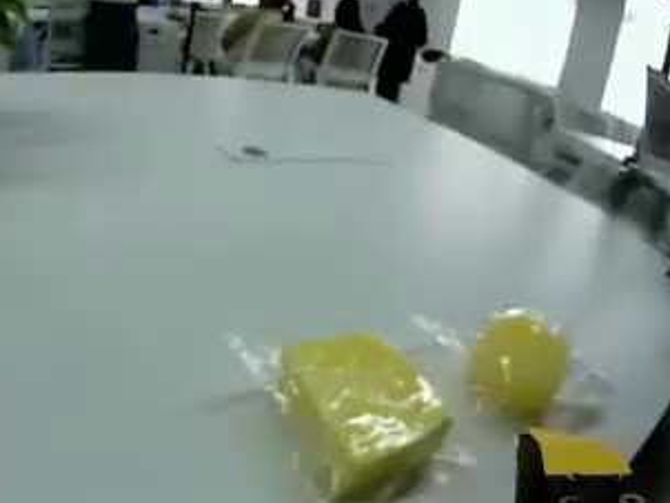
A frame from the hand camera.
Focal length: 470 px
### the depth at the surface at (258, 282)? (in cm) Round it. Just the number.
38

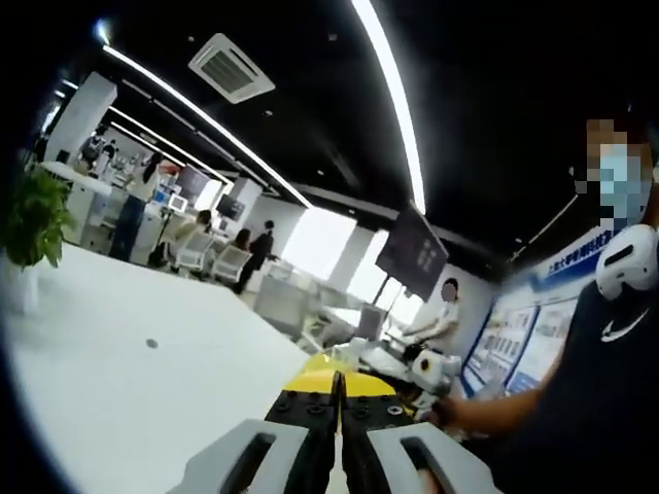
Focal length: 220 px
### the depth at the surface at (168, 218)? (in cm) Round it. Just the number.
239

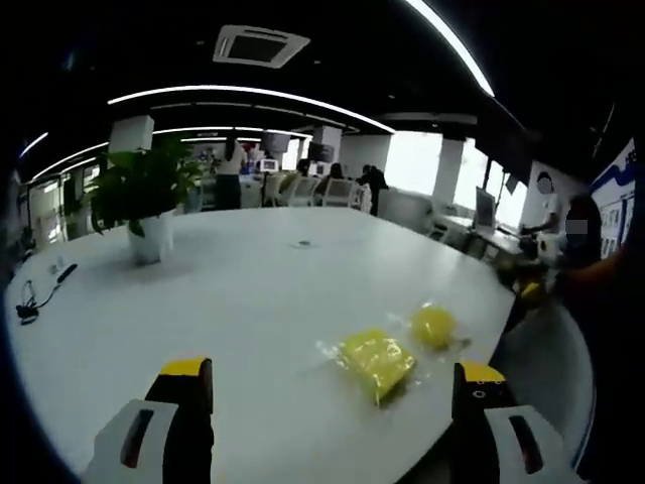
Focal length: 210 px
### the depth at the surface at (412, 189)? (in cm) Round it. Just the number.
481

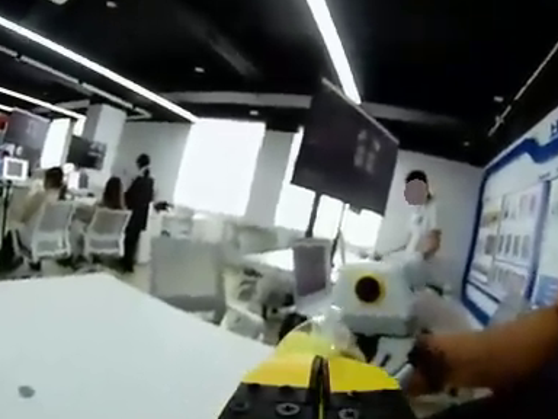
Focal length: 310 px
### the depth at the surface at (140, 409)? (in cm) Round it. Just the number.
46

